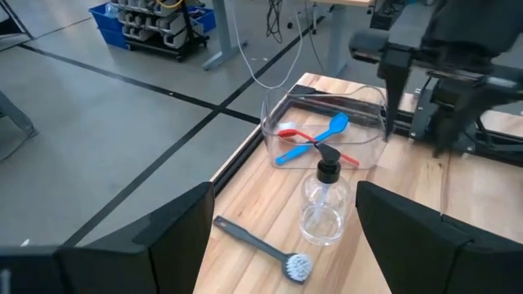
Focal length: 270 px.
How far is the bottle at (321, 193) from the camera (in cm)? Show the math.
Real size ≈ 6.8 cm
Edges: (303, 192), (350, 196)
Size in the image = sqrt((350 - 303)^2 + (196 - 192)^2) = 47 px
Depth = focal length * real size / size in the image = 270 * 6.8 / 47 = 39.1 cm
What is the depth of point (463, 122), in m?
0.243
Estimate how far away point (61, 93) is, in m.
2.554
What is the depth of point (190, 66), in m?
2.754
